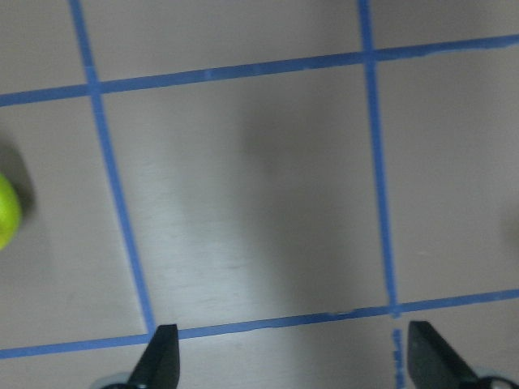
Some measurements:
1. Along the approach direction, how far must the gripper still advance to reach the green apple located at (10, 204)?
About 150 mm, forward only.
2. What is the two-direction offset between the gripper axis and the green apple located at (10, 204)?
It's 220 mm to the left and 33 mm up in the gripper's frame.
